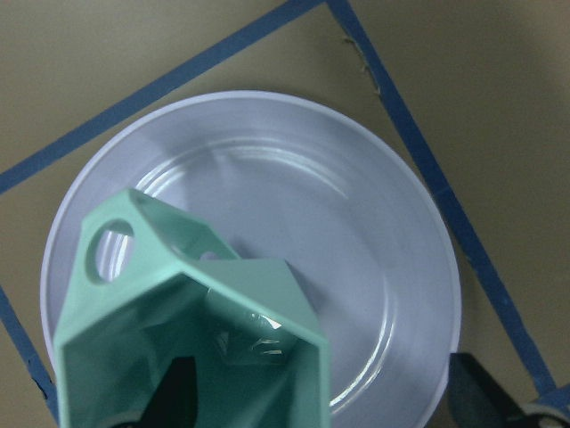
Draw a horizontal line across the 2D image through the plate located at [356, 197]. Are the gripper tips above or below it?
The gripper tips appear below the plate located at [356, 197] in the 2D image.
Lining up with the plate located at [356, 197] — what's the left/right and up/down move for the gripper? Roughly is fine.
Roughly 2 centimetres right and 6 centimetres up.
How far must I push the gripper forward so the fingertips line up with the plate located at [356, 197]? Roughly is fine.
Approximately 5 centimetres.
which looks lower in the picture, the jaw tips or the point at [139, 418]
The point at [139, 418] is lower in the picture.
